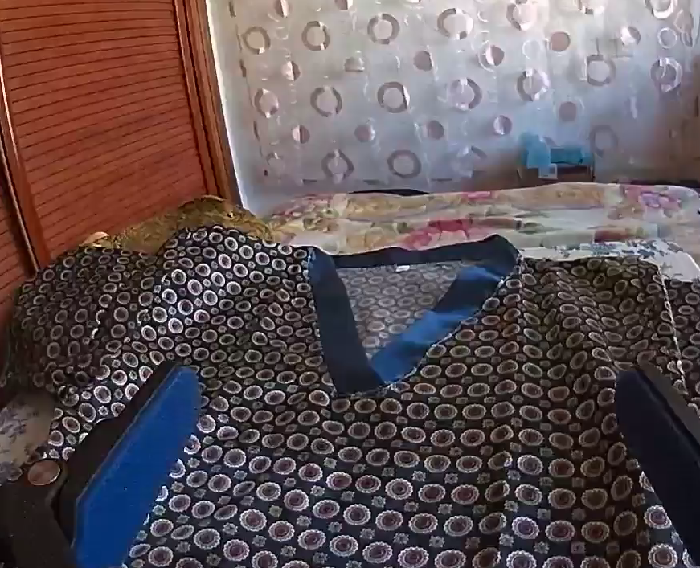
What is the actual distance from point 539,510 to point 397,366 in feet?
0.560

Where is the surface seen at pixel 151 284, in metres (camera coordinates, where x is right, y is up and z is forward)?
(-0.177, -0.003, 0.429)

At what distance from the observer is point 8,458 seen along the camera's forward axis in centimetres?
33.0

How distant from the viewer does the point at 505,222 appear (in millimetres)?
1277

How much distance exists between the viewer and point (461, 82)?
1954 mm

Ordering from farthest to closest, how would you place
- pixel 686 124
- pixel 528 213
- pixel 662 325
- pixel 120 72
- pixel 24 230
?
pixel 686 124, pixel 528 213, pixel 120 72, pixel 24 230, pixel 662 325

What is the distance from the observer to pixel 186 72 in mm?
1301

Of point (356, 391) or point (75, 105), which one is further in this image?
point (75, 105)

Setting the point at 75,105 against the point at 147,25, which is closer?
the point at 75,105

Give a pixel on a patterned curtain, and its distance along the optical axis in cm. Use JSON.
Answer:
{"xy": [459, 39], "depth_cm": 187.7}

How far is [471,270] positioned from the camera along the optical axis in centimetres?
47.5

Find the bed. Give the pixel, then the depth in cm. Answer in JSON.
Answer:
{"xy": [571, 208], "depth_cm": 128.7}

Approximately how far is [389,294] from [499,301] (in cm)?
10.9

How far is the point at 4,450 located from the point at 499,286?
464 mm

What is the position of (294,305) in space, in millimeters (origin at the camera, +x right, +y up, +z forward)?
(-51, -20, 467)

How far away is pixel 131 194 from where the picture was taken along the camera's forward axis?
1.122 m

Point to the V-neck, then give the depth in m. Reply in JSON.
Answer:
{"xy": [403, 320], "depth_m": 0.437}

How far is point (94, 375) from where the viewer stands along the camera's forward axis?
13.77 inches

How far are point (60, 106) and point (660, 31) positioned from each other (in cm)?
206.8

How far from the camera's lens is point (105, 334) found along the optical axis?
0.383 meters
